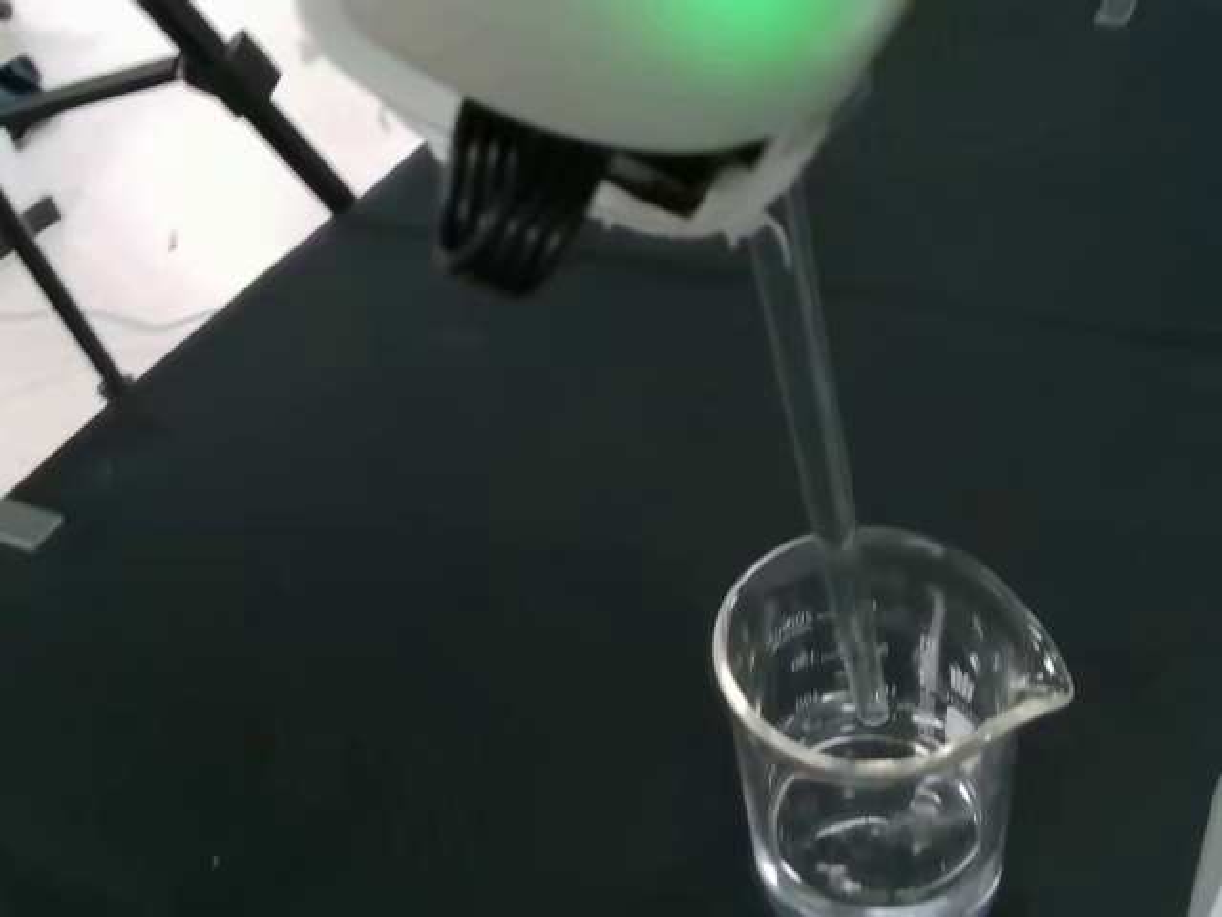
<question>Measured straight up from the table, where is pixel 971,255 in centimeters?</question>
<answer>0.0</answer>
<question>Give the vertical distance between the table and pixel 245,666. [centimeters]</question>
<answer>0.0</answer>
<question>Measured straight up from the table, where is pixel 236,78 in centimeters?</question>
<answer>7.2</answer>
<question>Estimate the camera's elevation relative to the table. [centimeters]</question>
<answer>29.7</answer>
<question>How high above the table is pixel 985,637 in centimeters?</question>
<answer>7.8</answer>
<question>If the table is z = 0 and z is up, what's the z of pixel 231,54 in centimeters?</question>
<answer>8.1</answer>
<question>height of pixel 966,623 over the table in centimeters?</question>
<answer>7.7</answer>
